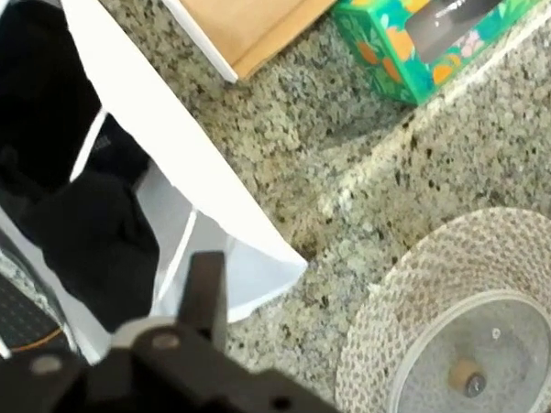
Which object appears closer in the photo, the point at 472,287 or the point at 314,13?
the point at 314,13

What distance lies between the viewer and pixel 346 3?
2.292 feet

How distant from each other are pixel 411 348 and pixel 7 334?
1.133 metres

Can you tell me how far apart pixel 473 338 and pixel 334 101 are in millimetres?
327

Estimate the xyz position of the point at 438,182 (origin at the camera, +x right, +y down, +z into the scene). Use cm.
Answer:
(17.7, -2.6, 72.5)

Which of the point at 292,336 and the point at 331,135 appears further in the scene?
the point at 331,135

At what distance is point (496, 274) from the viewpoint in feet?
2.594

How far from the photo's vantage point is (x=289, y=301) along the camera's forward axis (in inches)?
27.09

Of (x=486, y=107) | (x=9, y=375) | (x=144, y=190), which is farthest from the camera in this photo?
(x=486, y=107)

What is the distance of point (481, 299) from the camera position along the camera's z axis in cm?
78.0

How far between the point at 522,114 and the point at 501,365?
0.313m

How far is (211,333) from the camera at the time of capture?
0.413 ft

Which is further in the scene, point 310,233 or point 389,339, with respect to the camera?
point 389,339

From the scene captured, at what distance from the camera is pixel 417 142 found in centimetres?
69.7

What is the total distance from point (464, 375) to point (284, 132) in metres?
0.366

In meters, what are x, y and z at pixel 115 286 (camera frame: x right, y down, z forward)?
(-0.098, 0.049, 0.412)

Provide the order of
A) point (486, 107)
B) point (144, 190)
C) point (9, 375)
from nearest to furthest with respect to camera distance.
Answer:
1. point (9, 375)
2. point (144, 190)
3. point (486, 107)

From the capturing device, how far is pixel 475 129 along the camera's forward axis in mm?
724

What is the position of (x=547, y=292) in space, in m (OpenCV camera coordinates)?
(0.342, 0.108, 0.836)

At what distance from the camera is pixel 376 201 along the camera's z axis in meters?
0.694

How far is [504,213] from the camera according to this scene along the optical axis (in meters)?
0.773

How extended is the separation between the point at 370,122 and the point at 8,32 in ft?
1.286

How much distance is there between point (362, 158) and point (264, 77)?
5.49 inches
